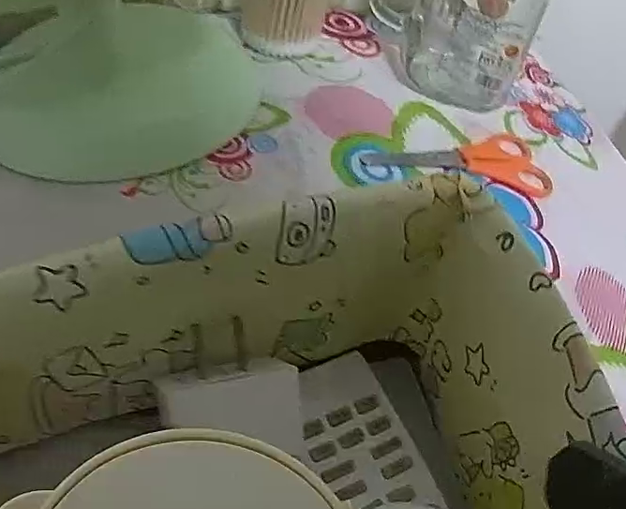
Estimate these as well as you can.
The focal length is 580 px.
Figure out whether the surface at x=571, y=82 or the surface at x=263, y=303 is nearer the camera.
The surface at x=263, y=303.
Along the viewing direction, how far away is the surface at x=586, y=67? Say it as you would aloud.
Sixty centimetres.
How far into the scene is the surface at x=467, y=224, counting from the camera? Say it as you would aloud.
Eighteen centimetres.
I want to know how far the surface at x=467, y=224 is from the surface at x=586, y=67. Say it as you would aloud.
Fifty-five centimetres.
ok so the surface at x=31, y=38 and the surface at x=375, y=423, which one is further away from the camera in this shot
The surface at x=31, y=38.
